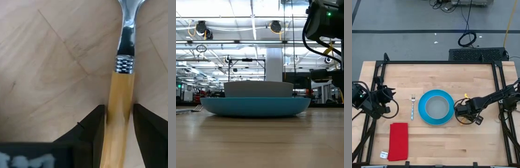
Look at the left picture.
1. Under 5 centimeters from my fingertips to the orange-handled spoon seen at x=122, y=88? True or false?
True
